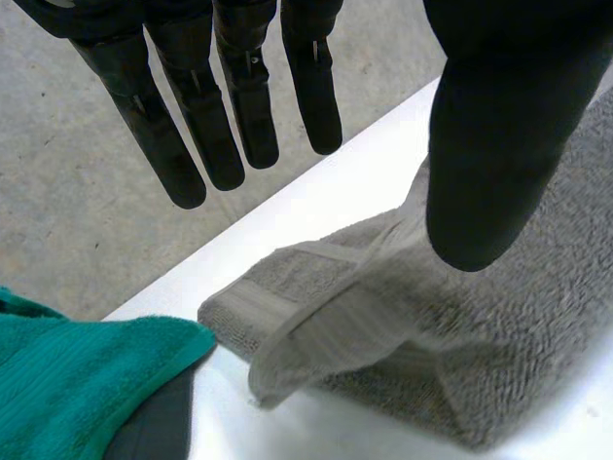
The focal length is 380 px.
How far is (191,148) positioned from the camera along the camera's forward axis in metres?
0.658

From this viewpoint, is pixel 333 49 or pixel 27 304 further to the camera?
pixel 333 49

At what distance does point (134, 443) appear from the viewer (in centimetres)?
23.8

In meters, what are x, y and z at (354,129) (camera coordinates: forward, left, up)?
(0.817, -0.103, 0.215)

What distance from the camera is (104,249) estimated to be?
1.971 ft

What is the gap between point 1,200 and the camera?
53.1 centimetres

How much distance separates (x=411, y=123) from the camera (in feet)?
2.209

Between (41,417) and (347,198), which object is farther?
(347,198)

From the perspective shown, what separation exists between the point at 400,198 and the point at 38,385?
355 mm

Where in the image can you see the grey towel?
(501, 348)

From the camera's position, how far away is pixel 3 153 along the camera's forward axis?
1.730 ft

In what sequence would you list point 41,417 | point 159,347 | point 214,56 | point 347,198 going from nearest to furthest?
point 41,417 → point 159,347 → point 347,198 → point 214,56

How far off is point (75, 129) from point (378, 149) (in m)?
0.469

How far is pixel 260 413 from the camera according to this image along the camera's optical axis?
247 millimetres

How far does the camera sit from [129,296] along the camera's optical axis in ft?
2.050

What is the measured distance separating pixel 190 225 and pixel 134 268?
0.114 m

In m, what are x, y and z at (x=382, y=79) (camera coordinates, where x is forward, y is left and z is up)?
(0.844, -0.169, 0.332)

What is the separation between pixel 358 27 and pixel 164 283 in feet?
2.093
